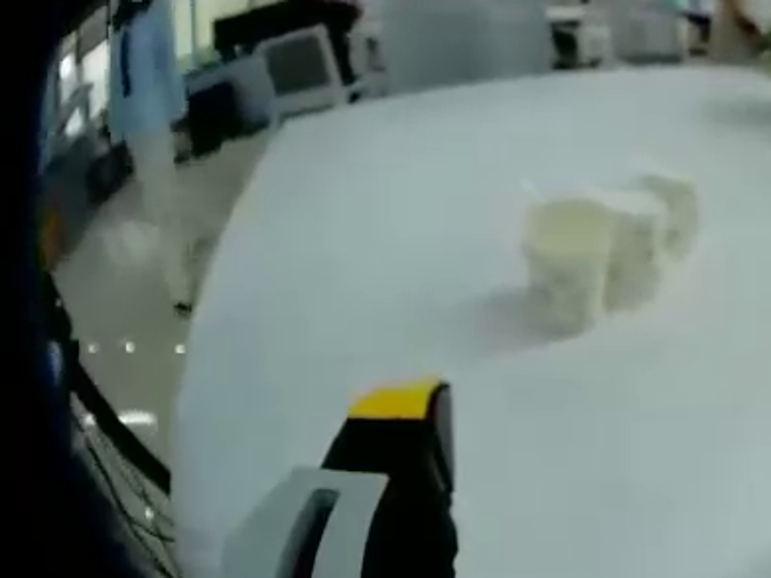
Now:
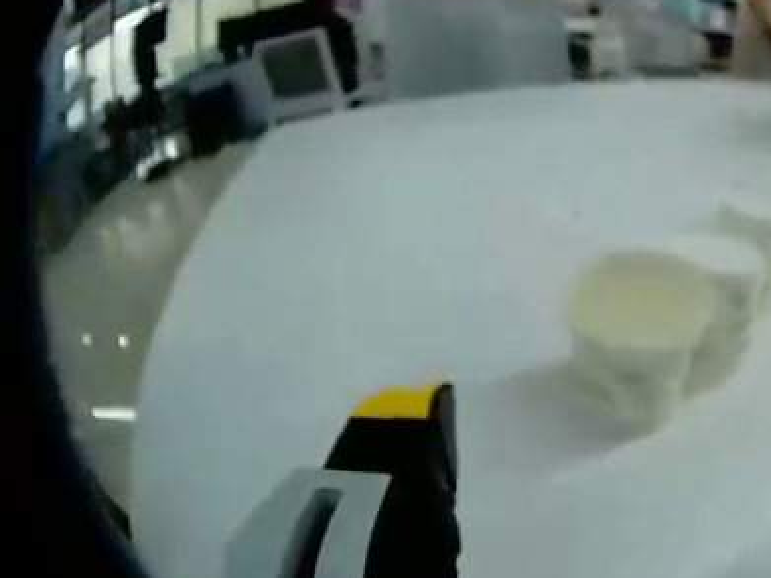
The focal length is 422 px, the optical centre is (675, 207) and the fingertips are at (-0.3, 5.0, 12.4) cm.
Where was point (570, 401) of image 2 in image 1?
[523, 313]
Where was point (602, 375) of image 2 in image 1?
[543, 281]
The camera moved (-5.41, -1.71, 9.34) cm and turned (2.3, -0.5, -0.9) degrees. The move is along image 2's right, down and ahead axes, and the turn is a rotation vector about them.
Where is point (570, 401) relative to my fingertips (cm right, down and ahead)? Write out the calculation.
Match in image 1: (523, 313)
Lens distortion: too large to triangulate
Estimated depth ≈ 22.6 cm
Right of the camera ≈ -6.2 cm
Down from the camera ≈ 11.5 cm
From the fingertips = (right, down, depth) - fingertips = (-6.2, 11.5, 22.6) - (-0.3, 5.0, 12.4) = (-5.9, 6.5, 10.2) cm
Between the fingers? no
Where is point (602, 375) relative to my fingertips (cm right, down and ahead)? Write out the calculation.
Match in image 1: (543, 281)
Lens distortion: too large to triangulate
Estimated depth ≈ 18.8 cm
Right of the camera ≈ -3.5 cm
Down from the camera ≈ 8.0 cm
From the fingertips = (right, down, depth) - fingertips = (-3.5, 8.0, 18.8) - (-0.3, 5.0, 12.4) = (-3.2, 3.0, 6.4) cm
Between the fingers? no
